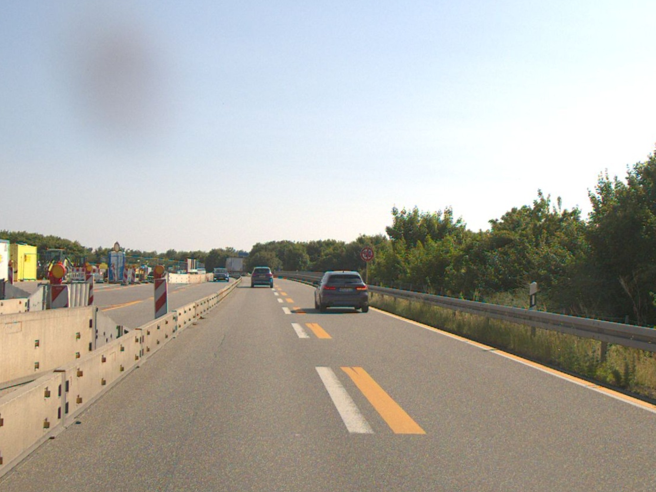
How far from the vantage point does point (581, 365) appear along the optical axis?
49.3ft

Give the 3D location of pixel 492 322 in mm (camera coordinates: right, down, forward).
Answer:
(3698, 1642, 21526)

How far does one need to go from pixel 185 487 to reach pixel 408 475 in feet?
5.59

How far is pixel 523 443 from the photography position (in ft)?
28.2

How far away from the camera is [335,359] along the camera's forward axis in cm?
1617

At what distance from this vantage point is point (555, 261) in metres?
31.5

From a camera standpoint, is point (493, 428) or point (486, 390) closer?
point (493, 428)

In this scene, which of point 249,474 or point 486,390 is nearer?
point 249,474

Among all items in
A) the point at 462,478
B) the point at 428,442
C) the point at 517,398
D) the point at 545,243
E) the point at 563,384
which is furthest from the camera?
the point at 545,243

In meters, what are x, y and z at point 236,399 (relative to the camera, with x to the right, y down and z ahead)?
(-1.07, 1.71, 11.03)

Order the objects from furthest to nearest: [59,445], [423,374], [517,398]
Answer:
[423,374], [517,398], [59,445]

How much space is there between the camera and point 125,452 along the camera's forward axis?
25.8ft

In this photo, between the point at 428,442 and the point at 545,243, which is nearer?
the point at 428,442

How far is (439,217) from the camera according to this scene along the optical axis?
232ft

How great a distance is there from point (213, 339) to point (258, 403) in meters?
9.01

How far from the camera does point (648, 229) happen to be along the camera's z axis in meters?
25.6

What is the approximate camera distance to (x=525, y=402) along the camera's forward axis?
11347mm

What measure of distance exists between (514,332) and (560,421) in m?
9.85

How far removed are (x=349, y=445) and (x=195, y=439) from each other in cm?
138

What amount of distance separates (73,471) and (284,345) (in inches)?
464

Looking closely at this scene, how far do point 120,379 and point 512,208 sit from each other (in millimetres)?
34529

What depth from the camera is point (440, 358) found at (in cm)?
1678

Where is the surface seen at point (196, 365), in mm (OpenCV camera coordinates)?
(-2076, 1789, 14896)
